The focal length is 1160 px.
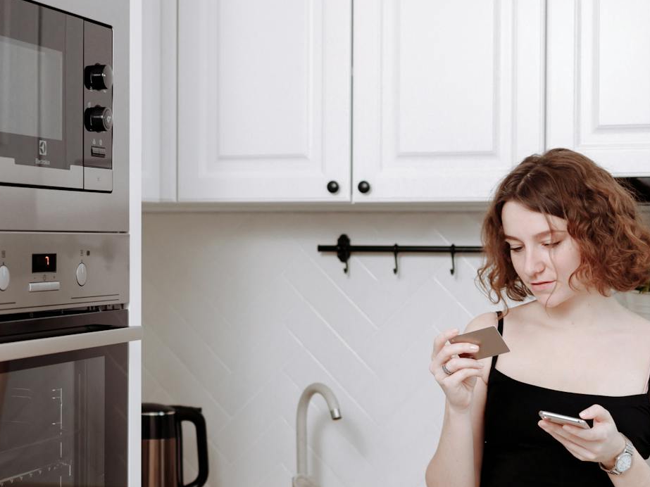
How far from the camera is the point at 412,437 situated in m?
2.69

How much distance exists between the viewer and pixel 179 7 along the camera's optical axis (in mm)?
2485

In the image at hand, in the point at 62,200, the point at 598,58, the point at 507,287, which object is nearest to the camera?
the point at 62,200

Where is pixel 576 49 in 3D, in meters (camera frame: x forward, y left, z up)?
(2.28, -0.48, 0.37)

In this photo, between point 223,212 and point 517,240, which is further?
point 223,212

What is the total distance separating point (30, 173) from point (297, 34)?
1.00 meters

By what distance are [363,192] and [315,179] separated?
0.10m

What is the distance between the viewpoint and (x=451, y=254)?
2678mm

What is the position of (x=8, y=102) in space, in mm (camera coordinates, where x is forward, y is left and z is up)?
(1514, 420, 188)

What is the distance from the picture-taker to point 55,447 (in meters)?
1.63

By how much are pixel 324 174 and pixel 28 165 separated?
0.95 meters

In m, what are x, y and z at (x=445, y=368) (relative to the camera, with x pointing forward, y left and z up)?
(1.71, -0.18, -0.18)

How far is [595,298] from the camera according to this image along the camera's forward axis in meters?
1.85

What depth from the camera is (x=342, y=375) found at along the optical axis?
2745 millimetres

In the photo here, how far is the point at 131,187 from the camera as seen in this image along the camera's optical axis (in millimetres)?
1837

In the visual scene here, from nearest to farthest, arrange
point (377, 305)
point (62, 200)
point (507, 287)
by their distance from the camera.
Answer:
point (62, 200)
point (507, 287)
point (377, 305)

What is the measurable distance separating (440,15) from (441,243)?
0.57 meters

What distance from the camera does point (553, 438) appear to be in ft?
5.83

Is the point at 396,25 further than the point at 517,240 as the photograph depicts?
Yes

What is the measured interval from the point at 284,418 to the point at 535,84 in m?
1.01

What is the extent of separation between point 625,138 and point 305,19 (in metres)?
0.68

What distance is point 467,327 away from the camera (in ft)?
6.40

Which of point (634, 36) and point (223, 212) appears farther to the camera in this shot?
point (223, 212)
